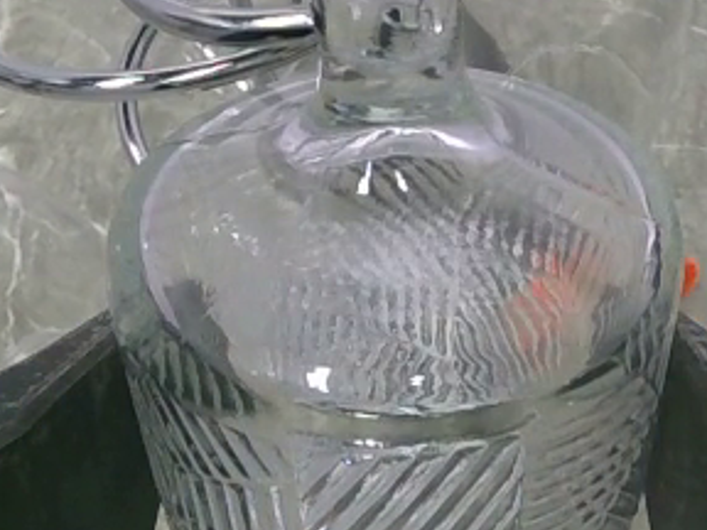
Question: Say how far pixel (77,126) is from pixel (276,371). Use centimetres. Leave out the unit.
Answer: 37.6

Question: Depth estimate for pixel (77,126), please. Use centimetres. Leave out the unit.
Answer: 45.2

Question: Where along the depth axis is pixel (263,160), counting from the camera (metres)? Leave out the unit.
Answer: 0.113

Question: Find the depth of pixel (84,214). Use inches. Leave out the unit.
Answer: 16.4

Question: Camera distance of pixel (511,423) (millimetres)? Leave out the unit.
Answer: 103

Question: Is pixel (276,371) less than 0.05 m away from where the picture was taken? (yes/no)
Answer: no

